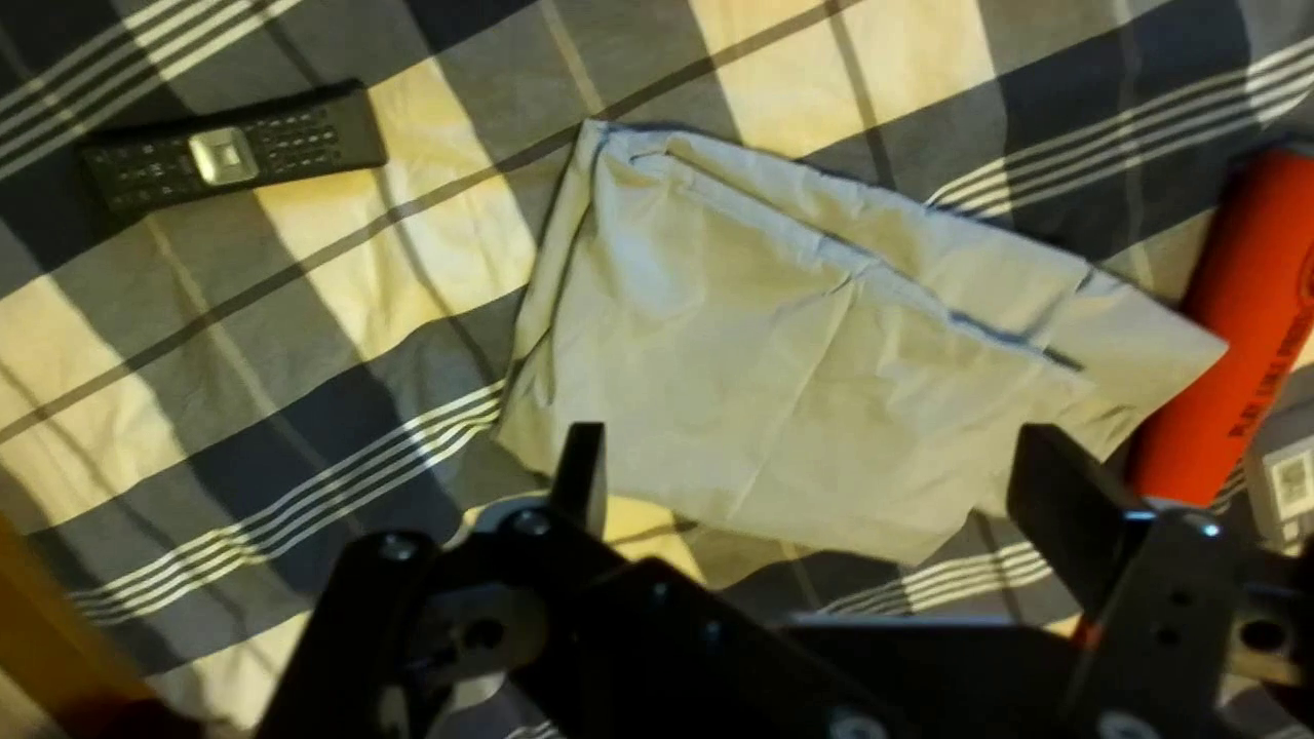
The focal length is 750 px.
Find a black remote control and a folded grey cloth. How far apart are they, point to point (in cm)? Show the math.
Black remote control: pixel (236, 149), depth ≈ 48.3 cm
Folded grey cloth: pixel (718, 359), depth ≈ 54.9 cm
Offset across the image ≈ 34.1 cm
Depth offset = 54.9 - 48.3 = 6.6 cm
Total distance = √(offset across the image² + depth offset²) = √(34.1² + 6.6²) = 34.7 cm
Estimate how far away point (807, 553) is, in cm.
63.3
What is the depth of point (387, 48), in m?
0.469
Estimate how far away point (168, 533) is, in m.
0.614
